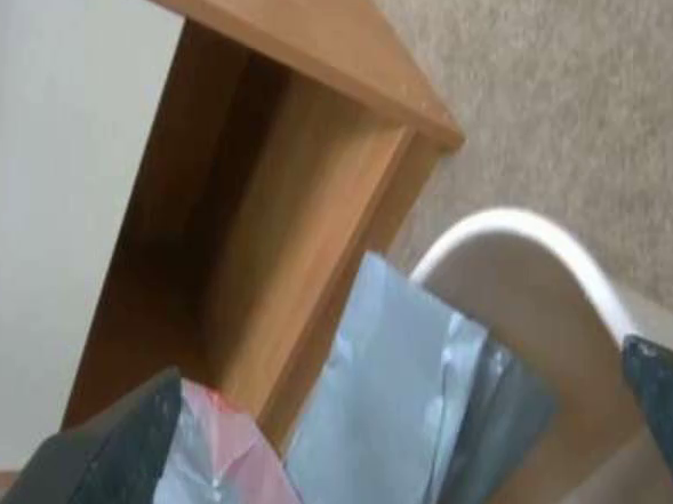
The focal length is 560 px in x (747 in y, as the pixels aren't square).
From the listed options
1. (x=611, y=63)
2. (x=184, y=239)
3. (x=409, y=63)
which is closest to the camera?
(x=611, y=63)

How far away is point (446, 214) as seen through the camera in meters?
0.57

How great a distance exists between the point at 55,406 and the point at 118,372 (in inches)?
5.39

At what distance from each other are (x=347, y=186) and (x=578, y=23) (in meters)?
0.24

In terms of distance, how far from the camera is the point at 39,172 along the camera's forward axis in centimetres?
41.2

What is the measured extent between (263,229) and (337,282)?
117 millimetres

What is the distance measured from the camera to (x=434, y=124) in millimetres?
536

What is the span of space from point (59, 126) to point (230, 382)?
0.37 metres

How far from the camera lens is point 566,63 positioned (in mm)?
489

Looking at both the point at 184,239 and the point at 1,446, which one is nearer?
the point at 1,446

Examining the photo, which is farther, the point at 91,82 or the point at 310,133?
the point at 310,133

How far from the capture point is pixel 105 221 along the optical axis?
457mm

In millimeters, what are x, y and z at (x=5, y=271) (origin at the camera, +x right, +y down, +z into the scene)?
(-254, 12, 437)

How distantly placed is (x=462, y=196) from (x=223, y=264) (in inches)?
13.64

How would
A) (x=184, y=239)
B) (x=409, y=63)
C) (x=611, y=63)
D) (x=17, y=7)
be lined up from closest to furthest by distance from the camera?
(x=17, y=7) → (x=611, y=63) → (x=409, y=63) → (x=184, y=239)

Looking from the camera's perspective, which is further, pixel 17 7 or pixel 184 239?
pixel 184 239

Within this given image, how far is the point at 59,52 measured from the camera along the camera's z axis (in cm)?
37.7

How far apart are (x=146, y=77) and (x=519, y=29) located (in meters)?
0.34

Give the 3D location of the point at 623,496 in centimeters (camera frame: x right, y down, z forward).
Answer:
(20.9, 13.3, 38.5)

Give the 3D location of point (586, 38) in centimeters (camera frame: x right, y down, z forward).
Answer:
(21.3, -13.6, 47.6)

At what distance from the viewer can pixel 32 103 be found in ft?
1.27

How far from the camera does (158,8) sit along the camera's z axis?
39.2 centimetres

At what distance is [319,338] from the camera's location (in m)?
0.65
